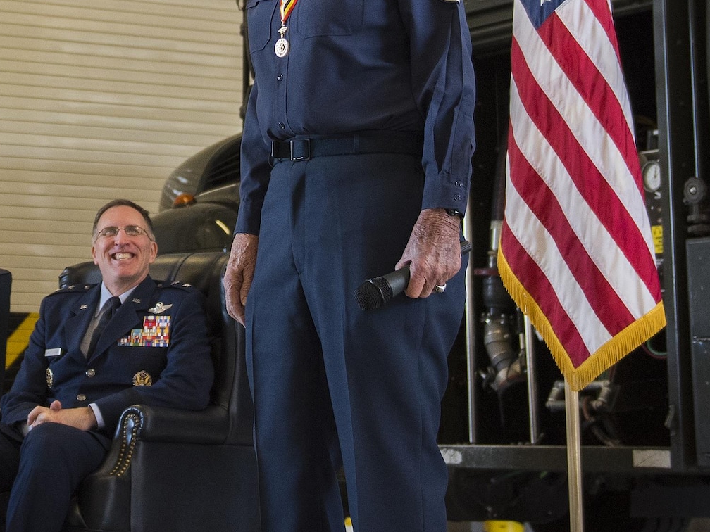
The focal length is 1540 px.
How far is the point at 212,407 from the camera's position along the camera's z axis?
4563 mm

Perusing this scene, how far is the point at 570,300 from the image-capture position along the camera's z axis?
3.92 meters

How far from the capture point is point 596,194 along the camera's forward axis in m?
3.89

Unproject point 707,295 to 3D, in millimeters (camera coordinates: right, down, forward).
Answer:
(1046, 89, 4646)

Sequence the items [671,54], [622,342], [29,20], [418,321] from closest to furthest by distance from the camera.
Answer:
[418,321], [622,342], [671,54], [29,20]

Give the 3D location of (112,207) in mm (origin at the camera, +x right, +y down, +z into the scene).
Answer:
(-752, -182, 4748)

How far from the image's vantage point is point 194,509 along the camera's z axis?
444 cm

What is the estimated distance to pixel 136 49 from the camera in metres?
9.58

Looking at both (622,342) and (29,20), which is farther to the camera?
(29,20)

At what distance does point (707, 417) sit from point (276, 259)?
213 cm

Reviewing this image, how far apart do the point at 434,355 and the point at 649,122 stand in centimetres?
305

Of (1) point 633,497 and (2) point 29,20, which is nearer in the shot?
(1) point 633,497

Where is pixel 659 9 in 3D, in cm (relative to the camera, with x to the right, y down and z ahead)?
(94, -80, 484)

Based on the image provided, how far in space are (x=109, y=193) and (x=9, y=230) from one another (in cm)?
67

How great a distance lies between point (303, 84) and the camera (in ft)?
9.51

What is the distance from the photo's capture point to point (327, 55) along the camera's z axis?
9.51 ft

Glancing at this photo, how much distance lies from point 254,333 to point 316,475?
0.99 ft

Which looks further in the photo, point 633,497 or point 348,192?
point 633,497

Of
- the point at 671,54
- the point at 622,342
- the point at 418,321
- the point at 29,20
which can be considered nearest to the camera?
the point at 418,321

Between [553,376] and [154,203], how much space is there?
14.1 ft

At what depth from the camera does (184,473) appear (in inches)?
174

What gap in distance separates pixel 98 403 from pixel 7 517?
1.48 feet

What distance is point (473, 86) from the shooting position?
2.77m
